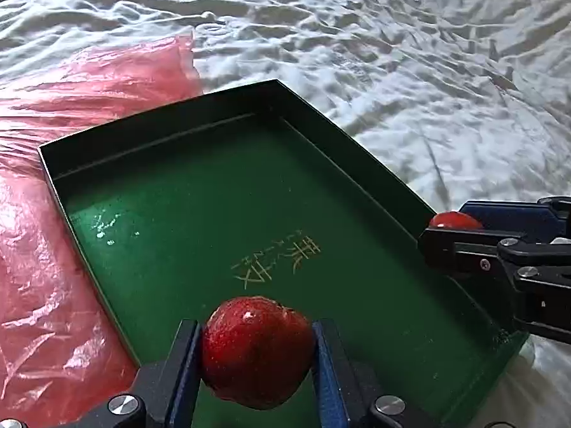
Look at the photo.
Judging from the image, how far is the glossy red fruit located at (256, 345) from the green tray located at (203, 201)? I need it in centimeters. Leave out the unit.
18.7

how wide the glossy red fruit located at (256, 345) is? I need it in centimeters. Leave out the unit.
3.2

